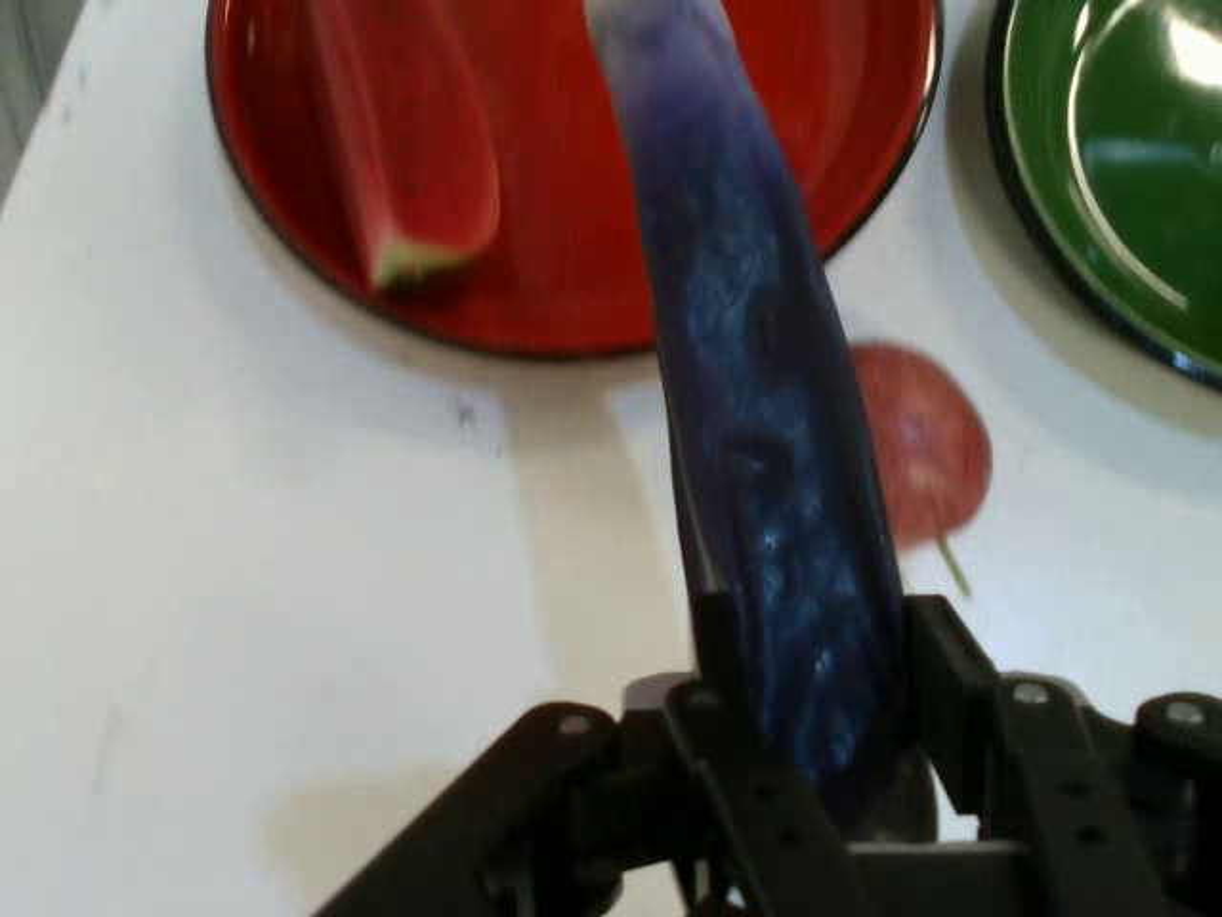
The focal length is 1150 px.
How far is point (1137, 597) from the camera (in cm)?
36.4
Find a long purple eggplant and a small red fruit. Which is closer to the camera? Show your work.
Long purple eggplant: at (753, 404), depth ≈ 17.8 cm
Small red fruit: at (938, 447), depth ≈ 32.6 cm
Depths: 17.8 < 32.6
Closer: long purple eggplant
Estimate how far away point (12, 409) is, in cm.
39.9
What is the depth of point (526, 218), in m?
0.40
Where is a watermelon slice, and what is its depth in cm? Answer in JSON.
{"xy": [405, 132], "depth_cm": 34.4}
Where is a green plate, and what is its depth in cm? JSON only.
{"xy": [1117, 174], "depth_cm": 39.5}
